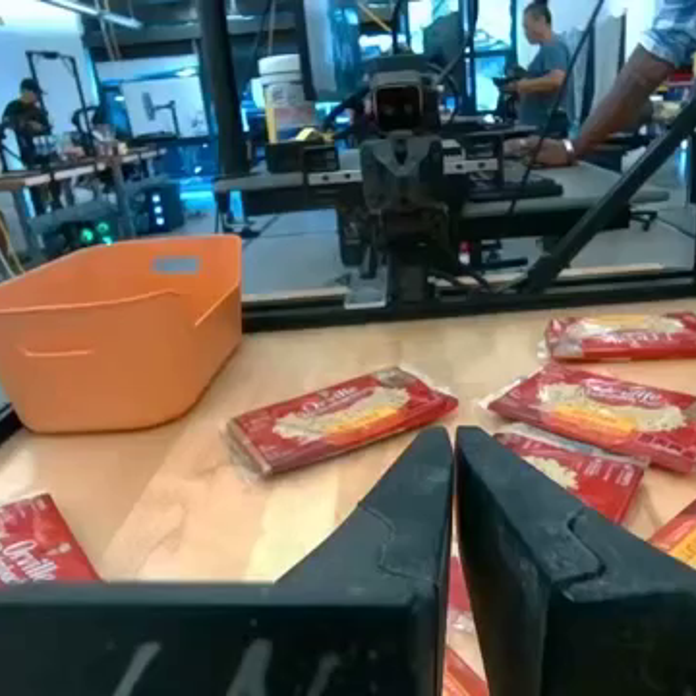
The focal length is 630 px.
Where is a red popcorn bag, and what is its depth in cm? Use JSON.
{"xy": [300, 432], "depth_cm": 48.2}
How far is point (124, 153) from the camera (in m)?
4.938
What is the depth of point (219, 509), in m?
0.414
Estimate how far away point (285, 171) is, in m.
1.118
